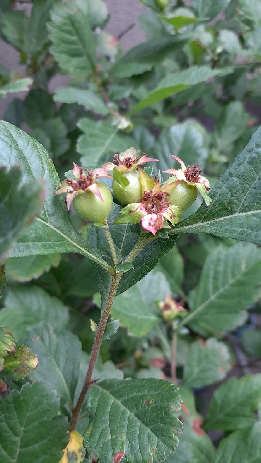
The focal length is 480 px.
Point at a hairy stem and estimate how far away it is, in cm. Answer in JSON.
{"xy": [96, 348], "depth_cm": 13.8}
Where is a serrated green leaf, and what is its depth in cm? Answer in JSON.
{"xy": [176, 85], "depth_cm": 19.9}
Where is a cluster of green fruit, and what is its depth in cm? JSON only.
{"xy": [133, 192], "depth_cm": 12.0}
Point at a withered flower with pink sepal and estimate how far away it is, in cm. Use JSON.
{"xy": [150, 207], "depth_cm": 11.9}
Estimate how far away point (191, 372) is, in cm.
24.5
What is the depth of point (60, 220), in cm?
12.4
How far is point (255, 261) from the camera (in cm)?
23.9
